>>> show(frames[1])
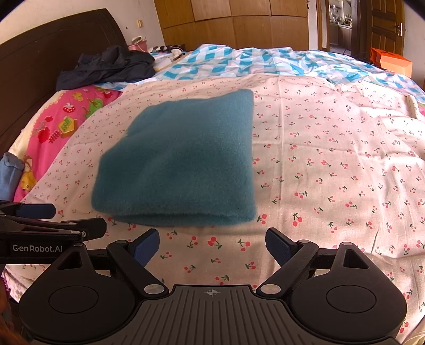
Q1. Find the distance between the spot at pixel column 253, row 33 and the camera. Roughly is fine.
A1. Approx. 163 centimetres

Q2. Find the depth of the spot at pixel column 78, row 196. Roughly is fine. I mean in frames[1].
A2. Approx. 31 centimetres

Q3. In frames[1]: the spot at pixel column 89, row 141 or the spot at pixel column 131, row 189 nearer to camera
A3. The spot at pixel column 131, row 189

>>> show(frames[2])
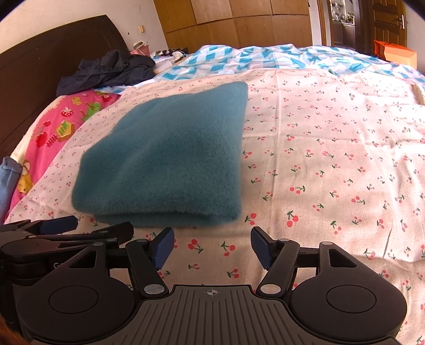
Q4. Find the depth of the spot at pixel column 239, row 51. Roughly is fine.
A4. Approx. 81 centimetres

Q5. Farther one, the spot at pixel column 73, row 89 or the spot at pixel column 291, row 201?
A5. The spot at pixel column 73, row 89

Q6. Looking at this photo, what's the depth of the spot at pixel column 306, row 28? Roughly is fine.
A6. Approx. 143 centimetres

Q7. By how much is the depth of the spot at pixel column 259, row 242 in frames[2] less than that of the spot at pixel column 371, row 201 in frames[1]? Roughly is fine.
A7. 12 centimetres

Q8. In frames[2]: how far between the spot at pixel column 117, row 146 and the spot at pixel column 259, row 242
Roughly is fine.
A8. Approx. 22 centimetres

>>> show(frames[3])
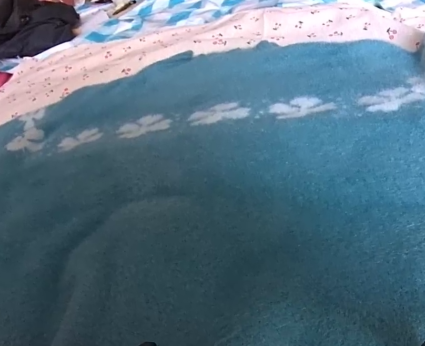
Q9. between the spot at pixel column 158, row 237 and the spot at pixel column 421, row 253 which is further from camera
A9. The spot at pixel column 158, row 237

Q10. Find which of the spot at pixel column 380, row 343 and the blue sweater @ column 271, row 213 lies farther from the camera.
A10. The blue sweater @ column 271, row 213

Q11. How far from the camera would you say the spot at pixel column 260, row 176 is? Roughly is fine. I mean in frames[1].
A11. Approx. 28 centimetres

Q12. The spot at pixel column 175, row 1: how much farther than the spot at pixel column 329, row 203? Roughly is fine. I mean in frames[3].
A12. Approx. 89 centimetres

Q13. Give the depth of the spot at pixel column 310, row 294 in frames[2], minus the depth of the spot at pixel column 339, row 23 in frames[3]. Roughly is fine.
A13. -43 centimetres

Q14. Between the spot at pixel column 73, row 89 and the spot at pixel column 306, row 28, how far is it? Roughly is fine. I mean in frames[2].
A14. Approx. 215 centimetres

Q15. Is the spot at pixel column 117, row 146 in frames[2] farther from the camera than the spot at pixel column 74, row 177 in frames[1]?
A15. No

